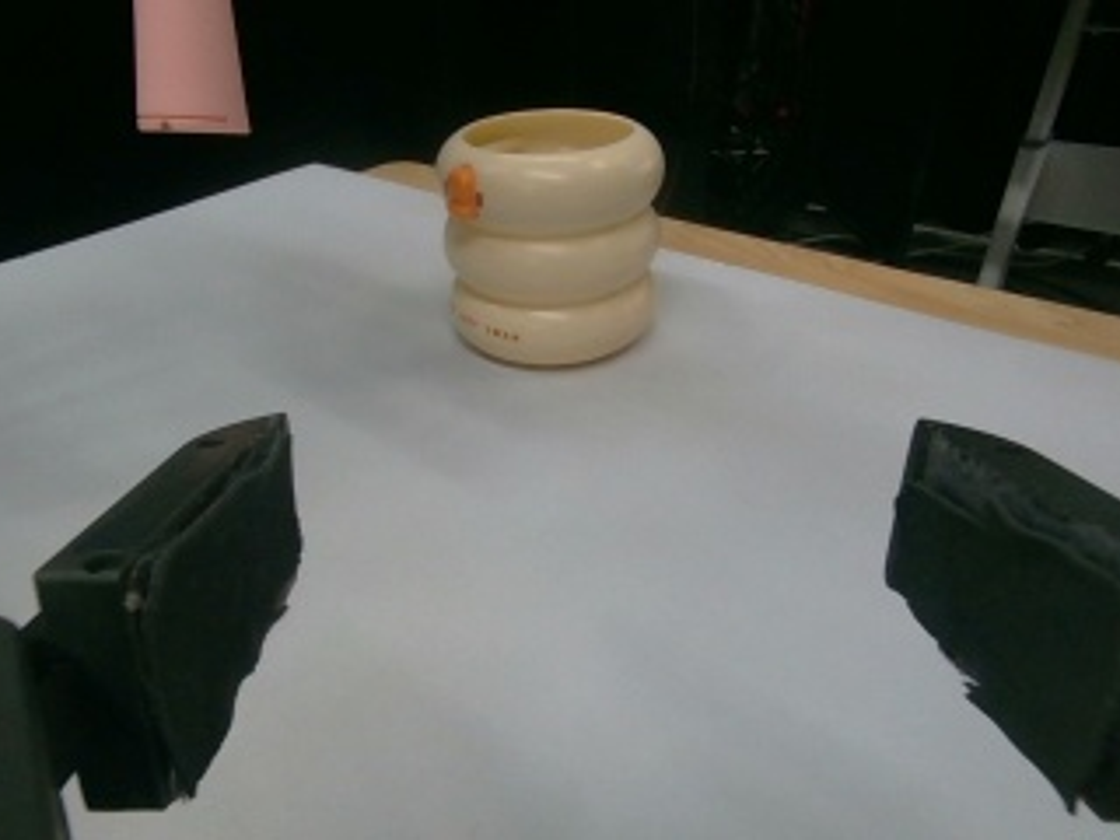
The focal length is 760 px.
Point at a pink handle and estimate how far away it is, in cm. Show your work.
Location: (190, 85)
Edges: (139, 68), (241, 64)
Size in the image = √((241 − 139)² + (68 − 64)²) = 102 px
True size ≈ 2.8 cm
Distance from the camera = focal length × true size ÷ size in the image = 760 × 2.8 ÷ 102 = 20.9 cm
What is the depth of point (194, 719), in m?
0.07
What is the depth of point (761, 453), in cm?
30.4
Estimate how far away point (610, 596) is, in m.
0.25
